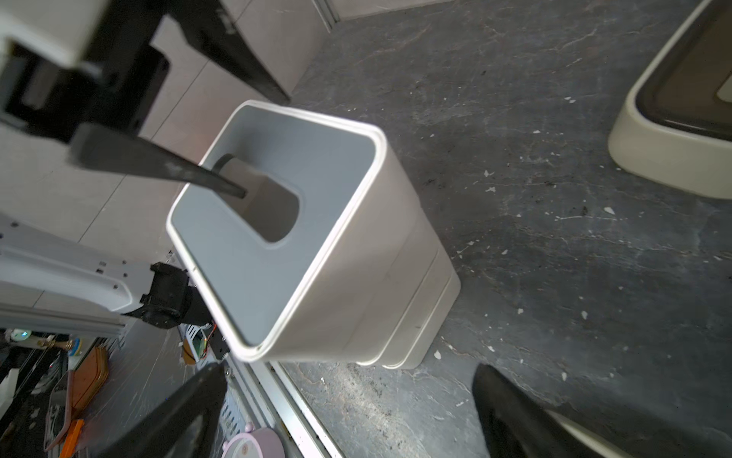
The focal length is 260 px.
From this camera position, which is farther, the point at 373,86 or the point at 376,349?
the point at 373,86

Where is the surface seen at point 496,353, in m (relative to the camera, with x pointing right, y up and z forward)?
(0.149, -0.119, 0.265)

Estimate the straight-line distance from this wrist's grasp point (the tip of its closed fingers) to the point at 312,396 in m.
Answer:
0.304

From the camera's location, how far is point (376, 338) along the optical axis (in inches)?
7.44

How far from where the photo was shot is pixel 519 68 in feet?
1.240

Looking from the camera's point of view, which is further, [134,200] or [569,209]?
[134,200]

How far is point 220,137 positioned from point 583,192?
0.374m

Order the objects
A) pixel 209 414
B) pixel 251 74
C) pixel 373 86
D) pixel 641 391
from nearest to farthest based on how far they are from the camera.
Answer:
pixel 209 414 < pixel 251 74 < pixel 641 391 < pixel 373 86

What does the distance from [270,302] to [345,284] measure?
38 millimetres

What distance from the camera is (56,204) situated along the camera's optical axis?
547 mm

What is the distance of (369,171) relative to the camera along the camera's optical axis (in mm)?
120

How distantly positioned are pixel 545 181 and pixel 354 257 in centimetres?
29.3

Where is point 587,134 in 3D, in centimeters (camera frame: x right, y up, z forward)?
(27.5, 10.4, 30.0)

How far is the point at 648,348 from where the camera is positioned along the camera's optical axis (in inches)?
8.46

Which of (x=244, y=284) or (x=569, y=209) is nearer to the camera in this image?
(x=244, y=284)

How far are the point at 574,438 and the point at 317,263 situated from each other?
0.310ft

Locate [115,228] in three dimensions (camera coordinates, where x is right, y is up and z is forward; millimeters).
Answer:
(-582, 2, 629)

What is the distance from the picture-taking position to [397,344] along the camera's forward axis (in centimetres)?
22.3

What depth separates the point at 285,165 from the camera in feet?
0.526

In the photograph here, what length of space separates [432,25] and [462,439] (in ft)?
2.079

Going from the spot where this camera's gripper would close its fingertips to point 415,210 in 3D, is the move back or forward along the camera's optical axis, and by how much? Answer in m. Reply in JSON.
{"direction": "forward", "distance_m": 0.066}

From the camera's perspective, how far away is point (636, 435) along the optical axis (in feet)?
0.661

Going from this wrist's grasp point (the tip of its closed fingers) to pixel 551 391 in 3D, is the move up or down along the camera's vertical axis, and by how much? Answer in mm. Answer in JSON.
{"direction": "down", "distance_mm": 87}

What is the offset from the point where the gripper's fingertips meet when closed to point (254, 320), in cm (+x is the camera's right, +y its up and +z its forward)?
(-4.9, 0.9, 3.1)

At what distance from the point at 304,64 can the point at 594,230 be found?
76.7cm

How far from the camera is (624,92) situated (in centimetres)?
29.7

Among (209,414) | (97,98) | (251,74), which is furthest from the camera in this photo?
(251,74)
